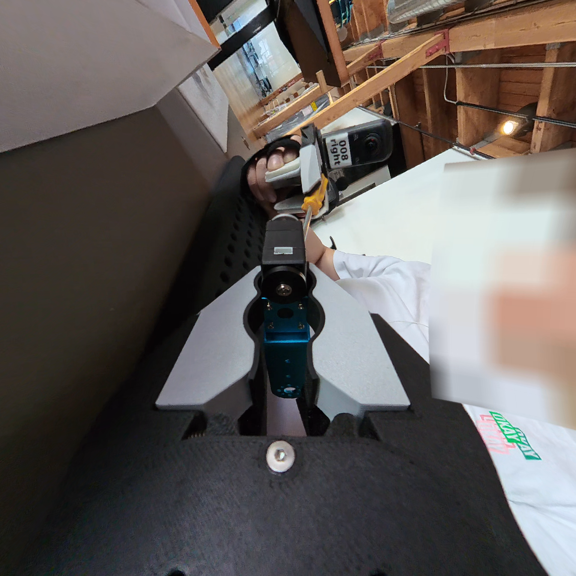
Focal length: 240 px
The surface at (79, 119) is at a depth of 5 inches.
In this image, the depth of the surface at (328, 313) is roughly 4 inches.
Measured from the camera, the surface at (81, 361) is 4 inches away.
The distance from the camera to the surface at (403, 124) exceeds that to the surface at (22, 334) by 187 inches.
